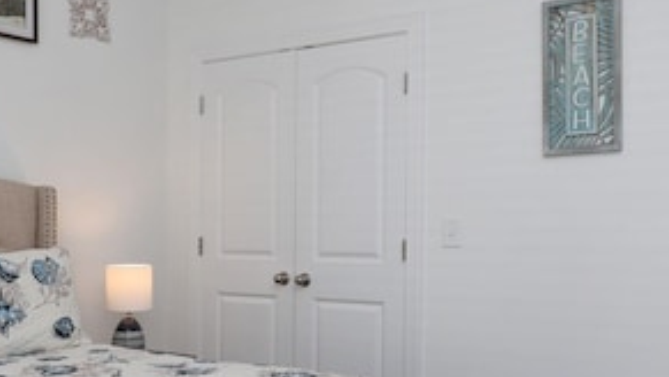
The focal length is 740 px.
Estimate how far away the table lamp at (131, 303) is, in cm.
325.4
